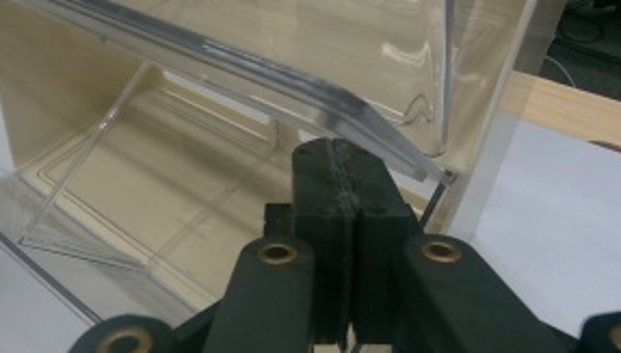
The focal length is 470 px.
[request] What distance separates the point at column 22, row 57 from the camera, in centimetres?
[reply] 27.4 centimetres.
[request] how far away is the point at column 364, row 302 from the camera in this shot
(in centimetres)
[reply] 8.4 centimetres.
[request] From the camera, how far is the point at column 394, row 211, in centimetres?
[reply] 8.4 centimetres.
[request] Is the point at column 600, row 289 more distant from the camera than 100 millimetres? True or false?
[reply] True.
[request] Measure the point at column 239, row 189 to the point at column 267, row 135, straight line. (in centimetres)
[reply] 5.1 centimetres.
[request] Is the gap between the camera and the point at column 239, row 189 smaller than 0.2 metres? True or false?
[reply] False.
